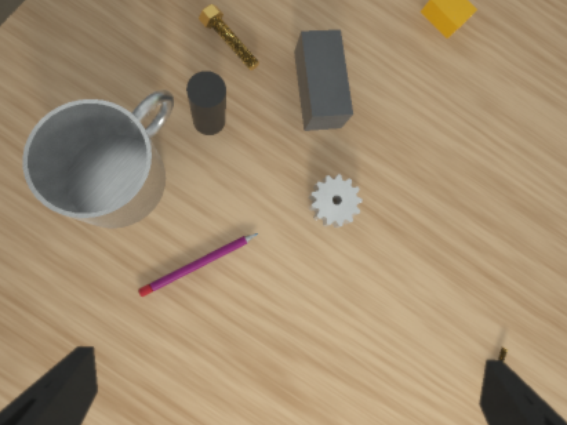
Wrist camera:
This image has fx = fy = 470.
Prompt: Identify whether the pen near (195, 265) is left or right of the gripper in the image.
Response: Going by the photo, left.

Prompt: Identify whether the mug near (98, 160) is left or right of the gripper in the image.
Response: Going by the photo, left.

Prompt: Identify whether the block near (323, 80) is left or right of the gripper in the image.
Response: Going by the photo, right.

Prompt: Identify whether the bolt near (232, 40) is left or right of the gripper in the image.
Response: Going by the photo, left.

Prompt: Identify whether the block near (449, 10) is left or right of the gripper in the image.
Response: Going by the photo, right.

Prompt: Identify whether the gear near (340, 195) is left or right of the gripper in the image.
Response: Going by the photo, right.

